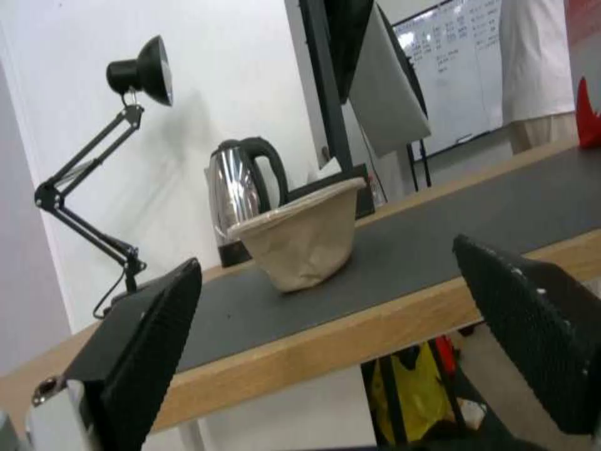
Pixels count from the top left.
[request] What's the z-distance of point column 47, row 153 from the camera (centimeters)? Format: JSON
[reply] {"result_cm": 91.0}
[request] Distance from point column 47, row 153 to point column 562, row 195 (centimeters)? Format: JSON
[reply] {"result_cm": 122.0}
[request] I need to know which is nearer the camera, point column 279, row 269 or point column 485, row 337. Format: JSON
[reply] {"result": "point column 279, row 269"}
